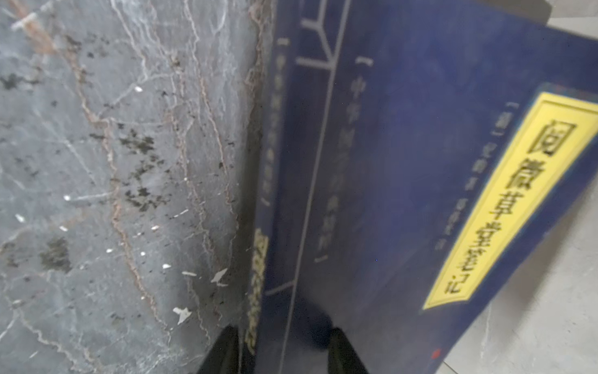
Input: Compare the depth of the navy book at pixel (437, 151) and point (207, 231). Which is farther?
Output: point (207, 231)
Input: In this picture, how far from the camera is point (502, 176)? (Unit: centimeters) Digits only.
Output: 10.6
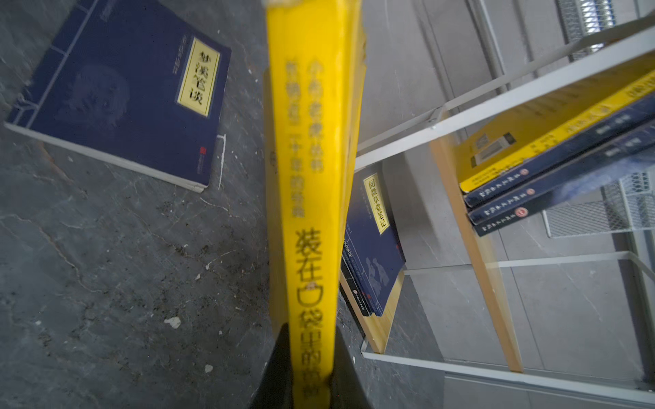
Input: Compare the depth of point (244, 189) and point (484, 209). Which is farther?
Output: point (244, 189)
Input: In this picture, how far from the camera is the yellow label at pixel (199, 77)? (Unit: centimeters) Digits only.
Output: 26.0
